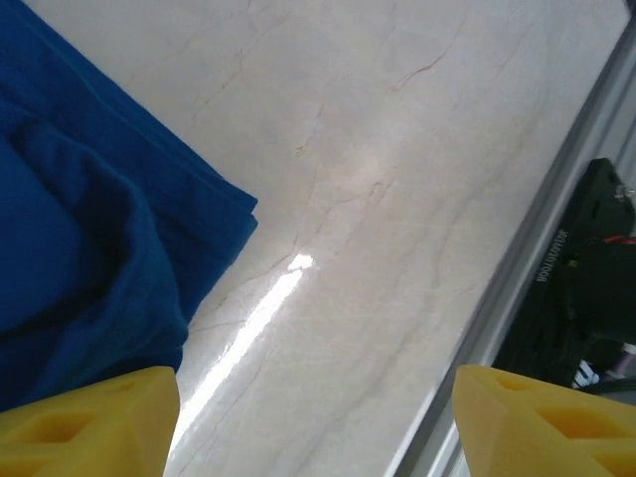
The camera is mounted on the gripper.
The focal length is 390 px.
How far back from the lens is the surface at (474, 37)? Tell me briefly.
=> The surface at (474, 37) is at a depth of 8.9 inches.
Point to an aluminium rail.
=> (537, 259)
